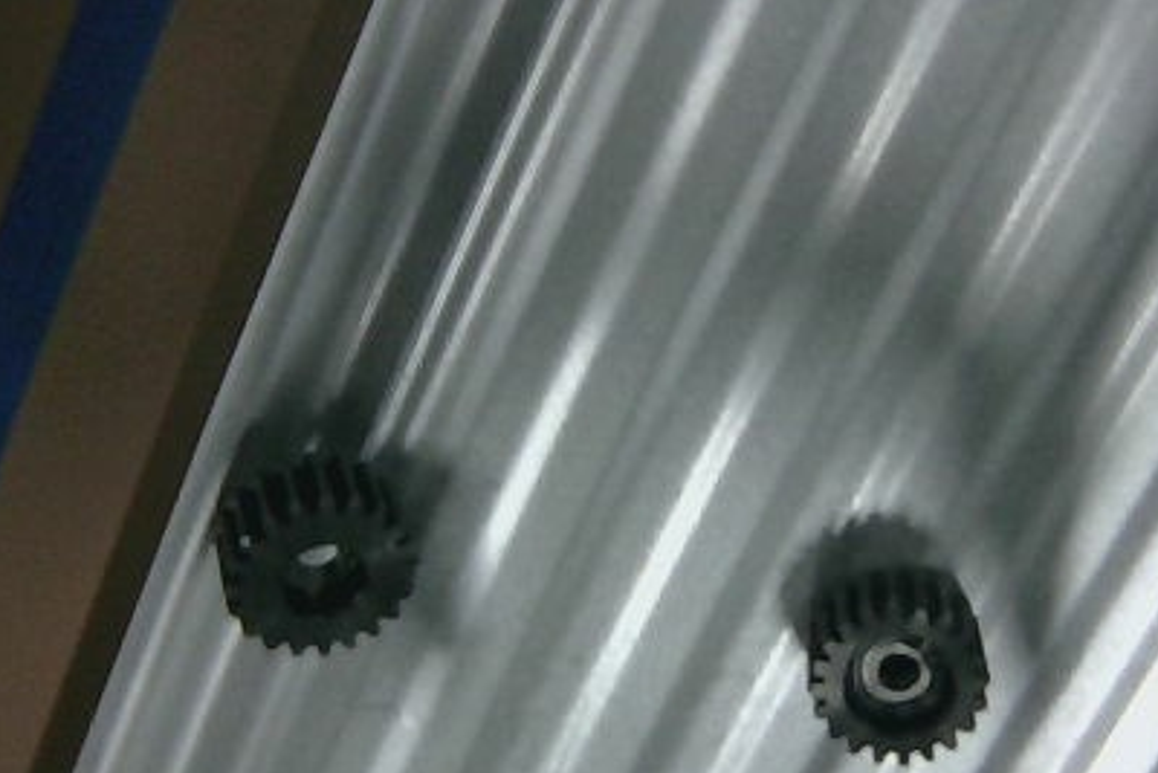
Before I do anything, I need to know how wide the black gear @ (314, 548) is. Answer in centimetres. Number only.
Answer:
2.1
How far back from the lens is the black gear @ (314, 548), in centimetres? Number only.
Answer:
15.6
